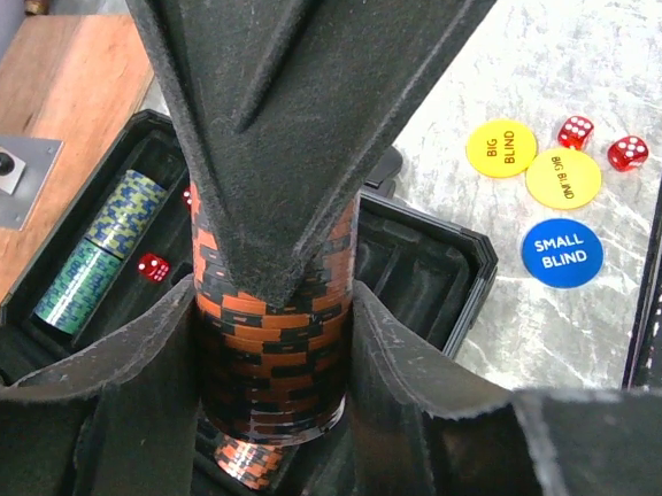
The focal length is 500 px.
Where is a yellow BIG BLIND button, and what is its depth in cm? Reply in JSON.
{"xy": [500, 148], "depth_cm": 37.0}
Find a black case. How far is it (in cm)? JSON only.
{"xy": [425, 260], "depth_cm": 33.4}
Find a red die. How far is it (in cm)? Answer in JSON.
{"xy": [629, 150], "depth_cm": 32.7}
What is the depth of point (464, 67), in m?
0.410
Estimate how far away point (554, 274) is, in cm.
32.5
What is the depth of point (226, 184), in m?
0.091
